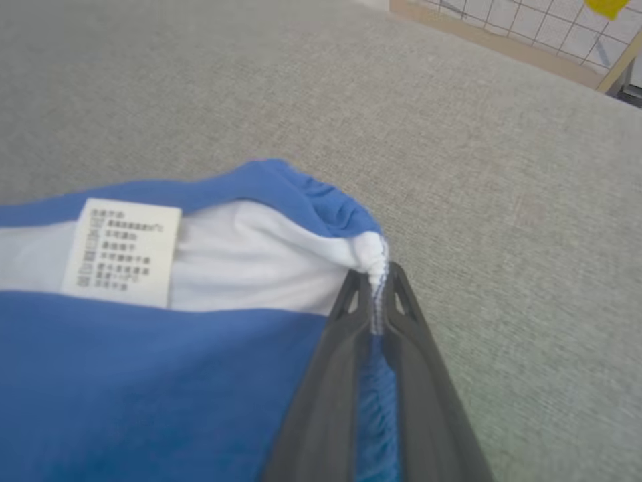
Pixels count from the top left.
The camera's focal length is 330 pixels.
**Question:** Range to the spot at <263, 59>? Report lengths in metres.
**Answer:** 0.191 metres

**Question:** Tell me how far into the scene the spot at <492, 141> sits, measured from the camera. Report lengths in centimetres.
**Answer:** 15.5 centimetres

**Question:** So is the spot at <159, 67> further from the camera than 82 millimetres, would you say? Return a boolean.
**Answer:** True

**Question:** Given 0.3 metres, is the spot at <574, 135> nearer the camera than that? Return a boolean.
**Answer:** True

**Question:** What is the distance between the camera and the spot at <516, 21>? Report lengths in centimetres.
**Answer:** 55.0 centimetres

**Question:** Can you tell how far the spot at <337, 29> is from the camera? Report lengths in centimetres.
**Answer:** 20.3 centimetres

